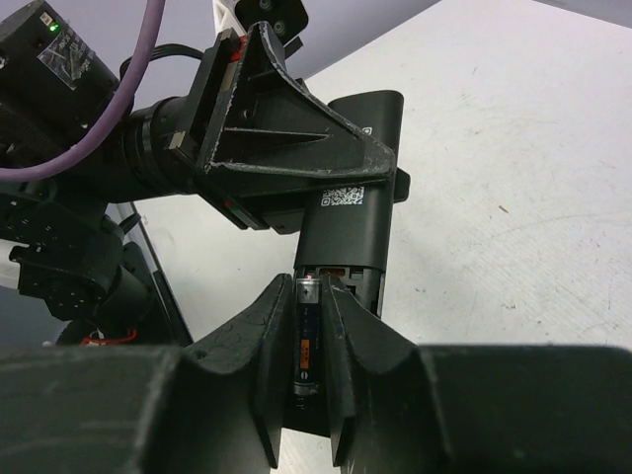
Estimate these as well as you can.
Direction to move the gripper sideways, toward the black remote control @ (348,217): right.
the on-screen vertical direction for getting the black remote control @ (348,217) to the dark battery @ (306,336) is down
